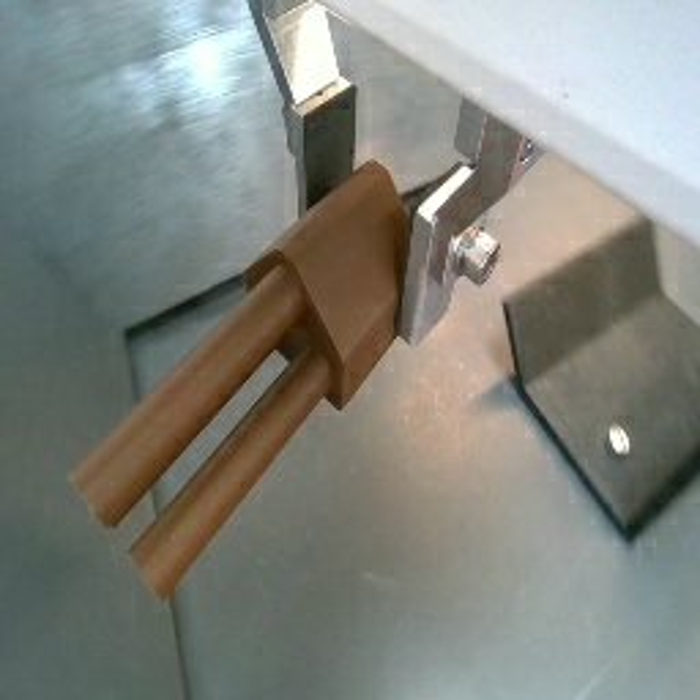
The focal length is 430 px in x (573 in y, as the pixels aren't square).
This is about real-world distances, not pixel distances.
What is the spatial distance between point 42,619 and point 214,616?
0.070 m

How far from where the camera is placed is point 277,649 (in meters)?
0.193

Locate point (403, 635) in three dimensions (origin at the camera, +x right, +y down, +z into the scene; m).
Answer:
(0.028, 0.097, 0.194)

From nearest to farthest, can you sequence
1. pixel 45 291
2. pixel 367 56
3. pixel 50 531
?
pixel 50 531 → pixel 45 291 → pixel 367 56

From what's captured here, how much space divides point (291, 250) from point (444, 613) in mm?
154

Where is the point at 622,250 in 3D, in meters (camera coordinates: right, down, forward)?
(0.173, -0.047, 0.262)

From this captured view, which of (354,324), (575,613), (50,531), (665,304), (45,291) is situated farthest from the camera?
(665,304)

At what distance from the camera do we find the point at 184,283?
0.935 ft

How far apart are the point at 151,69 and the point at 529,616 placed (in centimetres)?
32.0

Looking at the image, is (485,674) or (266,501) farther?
(266,501)

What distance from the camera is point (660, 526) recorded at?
8.38 inches

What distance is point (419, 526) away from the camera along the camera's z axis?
0.714 ft

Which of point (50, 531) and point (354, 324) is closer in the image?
point (354, 324)

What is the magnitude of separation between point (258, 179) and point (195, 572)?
0.194 m

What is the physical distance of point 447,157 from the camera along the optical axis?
34.1 cm

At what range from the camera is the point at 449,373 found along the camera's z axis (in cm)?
26.3

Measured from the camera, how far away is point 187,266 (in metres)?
0.285

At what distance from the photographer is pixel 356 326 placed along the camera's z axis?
11.6cm

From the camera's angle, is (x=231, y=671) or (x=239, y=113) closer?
(x=231, y=671)

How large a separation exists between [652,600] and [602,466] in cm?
4.9

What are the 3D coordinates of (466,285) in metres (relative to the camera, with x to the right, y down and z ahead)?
(0.086, -0.035, 0.297)

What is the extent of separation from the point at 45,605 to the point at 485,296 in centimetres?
26.7

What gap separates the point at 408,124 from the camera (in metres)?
0.330
